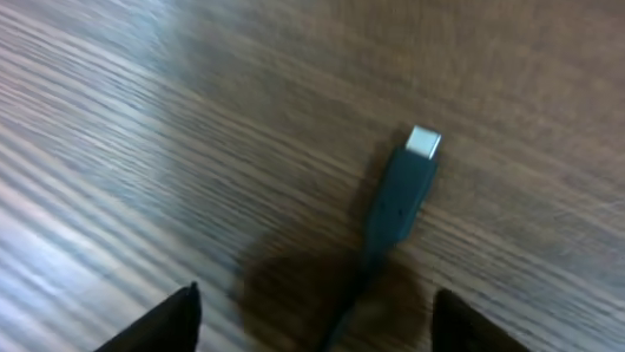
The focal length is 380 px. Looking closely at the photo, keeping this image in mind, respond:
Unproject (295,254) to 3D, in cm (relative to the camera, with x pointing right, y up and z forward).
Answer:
(-0.5, -2.2, 10.7)

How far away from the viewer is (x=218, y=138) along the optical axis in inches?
4.41

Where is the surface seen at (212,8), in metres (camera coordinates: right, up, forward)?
(-0.030, 0.051, 0.114)

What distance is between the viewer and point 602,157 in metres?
0.098

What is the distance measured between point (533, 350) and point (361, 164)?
6.5 cm

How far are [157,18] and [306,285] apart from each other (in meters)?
0.092

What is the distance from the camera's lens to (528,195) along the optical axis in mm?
100

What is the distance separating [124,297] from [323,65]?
89 mm

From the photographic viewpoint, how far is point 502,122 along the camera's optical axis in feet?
0.334

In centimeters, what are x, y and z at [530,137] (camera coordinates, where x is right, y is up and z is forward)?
(5.8, 1.0, 10.1)

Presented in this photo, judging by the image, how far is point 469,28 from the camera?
0.342 ft

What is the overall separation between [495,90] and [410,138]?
0.087 feet

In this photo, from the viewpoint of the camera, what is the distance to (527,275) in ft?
0.325

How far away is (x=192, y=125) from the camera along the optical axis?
11.3 centimetres

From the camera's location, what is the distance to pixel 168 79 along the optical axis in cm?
11.5

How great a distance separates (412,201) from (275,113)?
4.5cm

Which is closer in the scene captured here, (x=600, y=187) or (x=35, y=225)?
(x=600, y=187)

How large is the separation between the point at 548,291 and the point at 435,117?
5.4 centimetres

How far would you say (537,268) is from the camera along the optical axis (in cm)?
9.9
